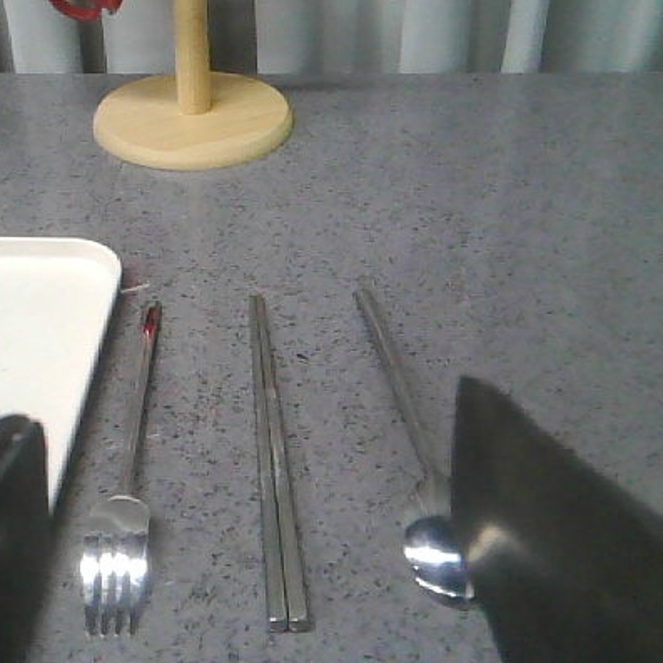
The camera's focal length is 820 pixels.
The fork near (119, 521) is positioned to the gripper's left.
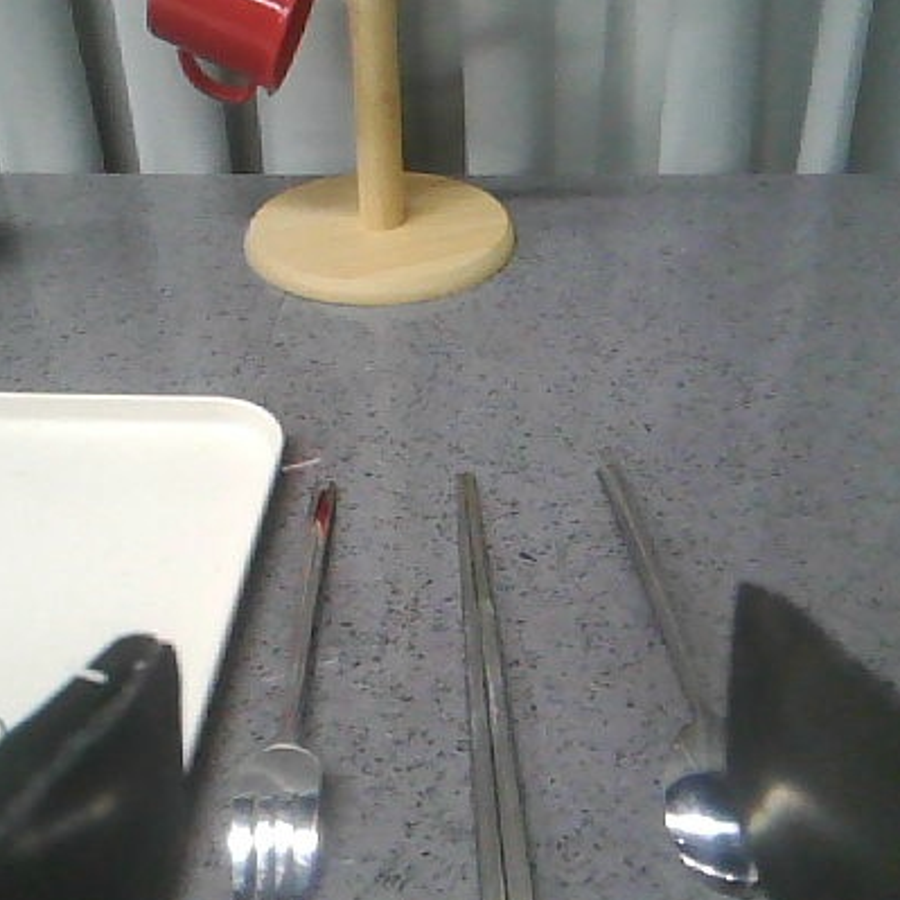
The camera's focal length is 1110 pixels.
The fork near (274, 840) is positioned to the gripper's left.
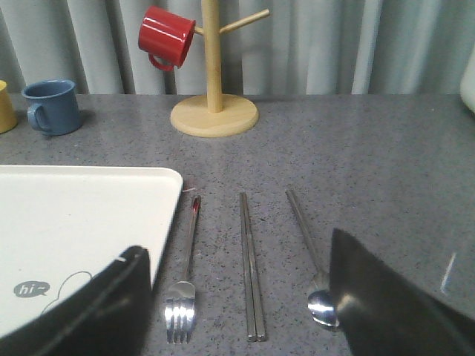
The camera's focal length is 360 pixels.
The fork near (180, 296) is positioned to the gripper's left.
